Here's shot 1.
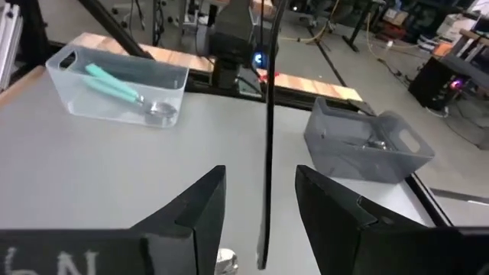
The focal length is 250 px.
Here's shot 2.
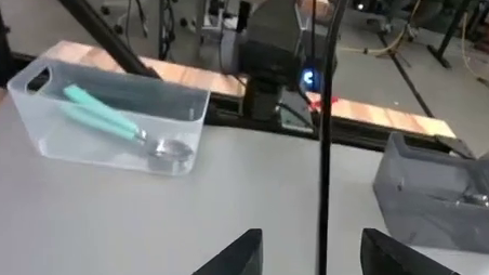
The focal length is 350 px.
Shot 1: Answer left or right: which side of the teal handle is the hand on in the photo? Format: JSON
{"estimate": "right"}
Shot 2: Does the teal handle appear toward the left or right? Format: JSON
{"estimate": "left"}
